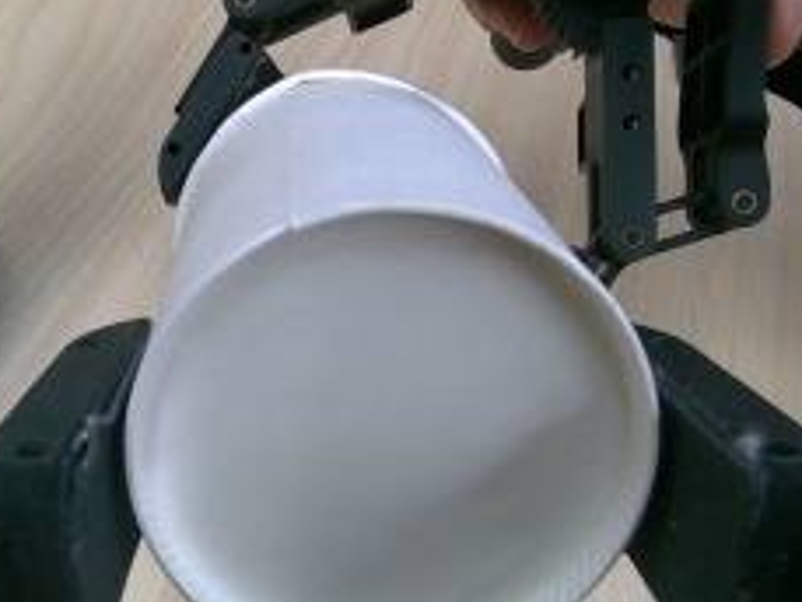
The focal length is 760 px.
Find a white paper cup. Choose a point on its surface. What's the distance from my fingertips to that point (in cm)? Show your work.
Where the fingertips would meet: at (362, 376), depth ~ 11.4 cm
White paper cup: at (393, 411), depth ~ 7.7 cm
Forward = object depth - fingertip depth = 7.7 - 11.4 = -3.7 cm
Right of the fingertips ~ 0.0 cm
Down from the fingertips ~ 0.1 cm
Straight-line distance = sqrt(forward**2 + right**2 + down**2) = sqrt((-3.7)**2 + 0.0**2 + 0.1**2) = 3.7 cm
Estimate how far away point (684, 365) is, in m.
0.086
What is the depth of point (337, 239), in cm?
7.2
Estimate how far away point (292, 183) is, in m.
0.081
